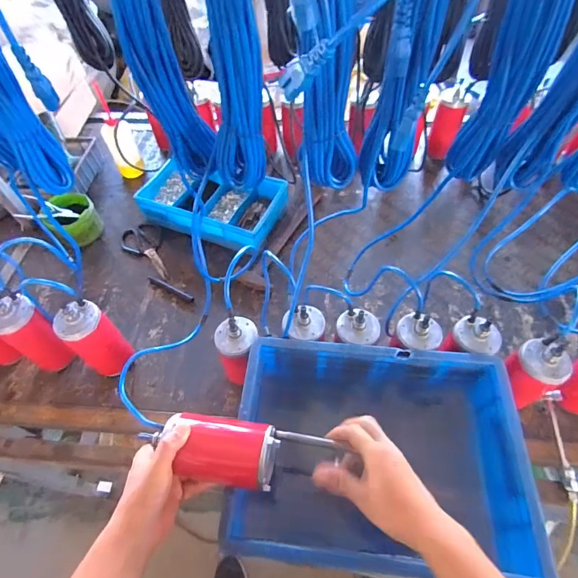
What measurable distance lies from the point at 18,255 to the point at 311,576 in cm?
118.7

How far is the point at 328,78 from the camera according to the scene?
1.324ft

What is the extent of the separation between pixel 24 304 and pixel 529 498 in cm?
81.3

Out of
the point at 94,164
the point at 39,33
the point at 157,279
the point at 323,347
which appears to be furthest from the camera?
the point at 39,33

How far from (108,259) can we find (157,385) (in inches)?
14.57

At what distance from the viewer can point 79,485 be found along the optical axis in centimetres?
119.7

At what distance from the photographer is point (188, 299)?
2.748 ft

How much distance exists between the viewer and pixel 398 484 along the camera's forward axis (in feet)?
1.354

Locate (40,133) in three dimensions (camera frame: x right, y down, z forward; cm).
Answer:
(-34.4, -21.6, 50.7)

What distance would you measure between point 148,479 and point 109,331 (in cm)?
33.2

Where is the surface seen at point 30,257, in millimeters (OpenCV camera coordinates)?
(-643, -78, 908)

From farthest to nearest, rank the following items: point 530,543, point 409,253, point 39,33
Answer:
point 39,33, point 409,253, point 530,543

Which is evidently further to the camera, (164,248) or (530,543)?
(164,248)

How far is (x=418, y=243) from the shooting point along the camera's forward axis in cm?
92.4

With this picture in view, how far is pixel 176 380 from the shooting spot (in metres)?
0.729

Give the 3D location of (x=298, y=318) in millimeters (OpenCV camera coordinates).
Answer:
(16, 50, 620)

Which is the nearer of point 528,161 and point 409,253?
point 528,161

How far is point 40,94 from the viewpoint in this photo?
39.3cm

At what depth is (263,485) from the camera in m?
0.448

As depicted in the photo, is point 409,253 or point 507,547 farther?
point 409,253

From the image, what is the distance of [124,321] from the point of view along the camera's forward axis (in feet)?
2.620

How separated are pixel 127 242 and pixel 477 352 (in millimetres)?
814

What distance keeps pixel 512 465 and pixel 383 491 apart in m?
0.226
